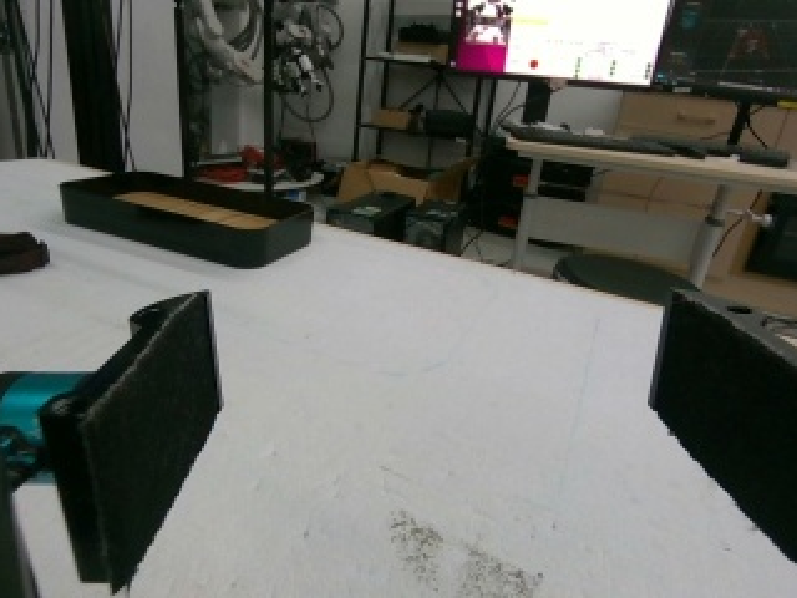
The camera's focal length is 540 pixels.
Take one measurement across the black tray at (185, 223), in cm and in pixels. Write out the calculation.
Real size ≈ 20.3 cm
Opposite edges: (59, 194), (306, 241)
Size in pixels = √((306 − 59)² + (241 − 194)²) = 251 px
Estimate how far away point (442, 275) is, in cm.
42.2
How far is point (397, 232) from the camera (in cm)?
180.3
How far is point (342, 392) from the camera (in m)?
0.26
